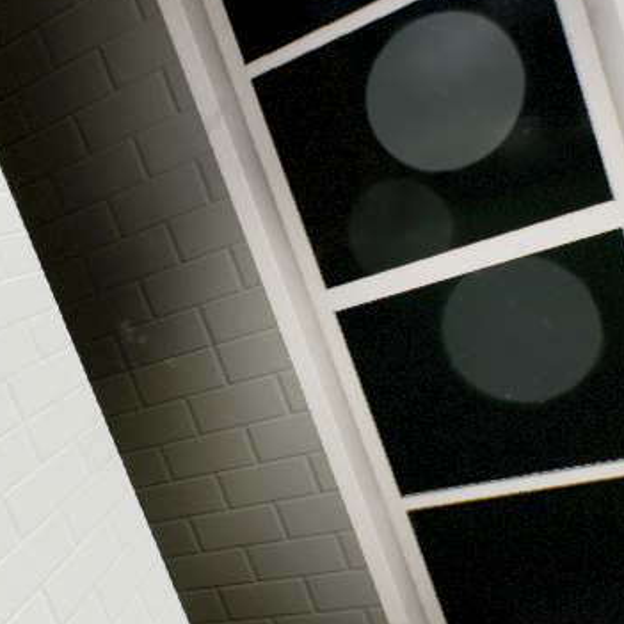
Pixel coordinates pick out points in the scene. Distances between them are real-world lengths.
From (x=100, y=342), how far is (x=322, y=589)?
1330mm

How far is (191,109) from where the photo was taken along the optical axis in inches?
76.2

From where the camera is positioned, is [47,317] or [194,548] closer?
[47,317]

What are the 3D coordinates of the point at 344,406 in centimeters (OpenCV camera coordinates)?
(11, 36, 222)

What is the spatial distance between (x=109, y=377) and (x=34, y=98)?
1.13 m

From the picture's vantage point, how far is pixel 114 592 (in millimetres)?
2155

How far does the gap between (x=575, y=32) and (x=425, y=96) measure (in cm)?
47

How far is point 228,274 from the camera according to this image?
81.4 inches

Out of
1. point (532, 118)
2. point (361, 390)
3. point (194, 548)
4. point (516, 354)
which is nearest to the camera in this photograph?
point (532, 118)

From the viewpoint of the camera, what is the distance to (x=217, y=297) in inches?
82.7

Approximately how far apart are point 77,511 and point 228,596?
2.56 feet

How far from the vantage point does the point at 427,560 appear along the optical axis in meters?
2.41

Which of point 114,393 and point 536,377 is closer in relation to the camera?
point 536,377

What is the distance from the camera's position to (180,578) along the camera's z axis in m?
2.48

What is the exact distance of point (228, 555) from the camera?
2.39 m

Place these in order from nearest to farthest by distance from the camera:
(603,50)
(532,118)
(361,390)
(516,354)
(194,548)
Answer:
(603,50) → (532,118) → (516,354) → (361,390) → (194,548)

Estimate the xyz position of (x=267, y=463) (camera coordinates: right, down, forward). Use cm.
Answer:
(-18, 58, 224)

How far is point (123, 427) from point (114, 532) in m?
0.40

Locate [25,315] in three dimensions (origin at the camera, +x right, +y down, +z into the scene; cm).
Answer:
(-110, 1, 209)

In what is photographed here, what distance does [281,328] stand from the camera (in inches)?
80.8

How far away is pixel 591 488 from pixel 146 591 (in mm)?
1760

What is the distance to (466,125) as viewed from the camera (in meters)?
1.95

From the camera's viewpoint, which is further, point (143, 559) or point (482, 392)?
point (143, 559)
